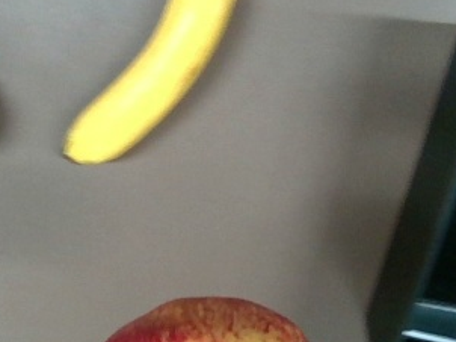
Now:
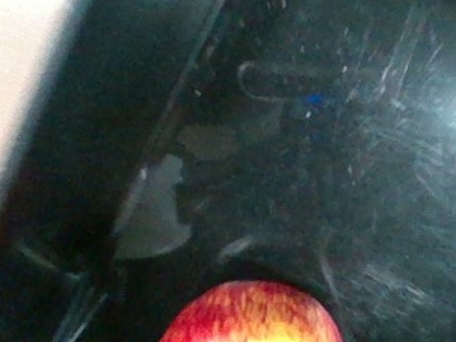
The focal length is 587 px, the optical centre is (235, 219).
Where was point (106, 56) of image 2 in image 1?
[452, 163]
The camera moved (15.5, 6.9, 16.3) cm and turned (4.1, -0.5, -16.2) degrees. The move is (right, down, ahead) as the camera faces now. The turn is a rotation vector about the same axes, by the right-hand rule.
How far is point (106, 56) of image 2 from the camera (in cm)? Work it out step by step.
In image 1: (452, 163)
Lens distortion: small
With the camera's turn undone = (452, 163) rotated by (-4.1, 0.5, 16.2) degrees = (459, 268)
Disparity in x = 459 − 106 = 353 px
Pixels from centre = 459 − 235 = 224 px
Depth = (focal length × move right − pixels from centre × move ahead) ÷ disparity = (587 × 15.5 − 224 × 16.3) ÷ 353 = (9098.5 − 3651.2) ÷ 353 = 5447.3 ÷ 353 = 15.4 cm
